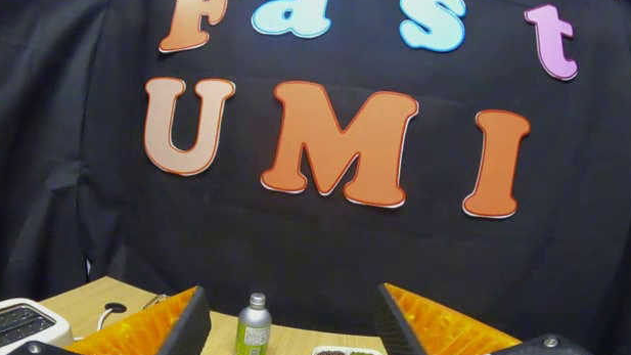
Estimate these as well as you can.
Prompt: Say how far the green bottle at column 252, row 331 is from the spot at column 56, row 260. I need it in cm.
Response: approx. 87.3cm

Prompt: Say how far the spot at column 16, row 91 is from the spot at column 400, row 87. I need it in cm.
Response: approx. 117.9cm

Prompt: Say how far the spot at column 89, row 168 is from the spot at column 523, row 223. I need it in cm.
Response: approx. 138.6cm

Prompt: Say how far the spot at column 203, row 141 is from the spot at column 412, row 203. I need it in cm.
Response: approx. 60.4cm

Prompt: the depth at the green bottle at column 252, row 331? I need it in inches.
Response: approx. 21.6in

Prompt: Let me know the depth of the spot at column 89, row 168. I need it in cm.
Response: approx. 99.2cm

